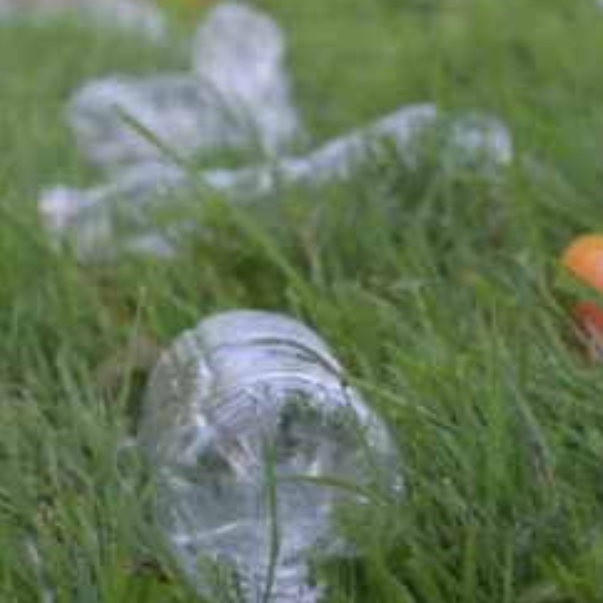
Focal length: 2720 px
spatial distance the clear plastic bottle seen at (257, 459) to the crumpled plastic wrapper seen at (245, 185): 27.8 centimeters
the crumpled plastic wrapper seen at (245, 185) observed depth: 110.1 centimeters
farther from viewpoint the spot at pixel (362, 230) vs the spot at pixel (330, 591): the spot at pixel (362, 230)
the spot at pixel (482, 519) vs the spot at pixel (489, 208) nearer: the spot at pixel (482, 519)
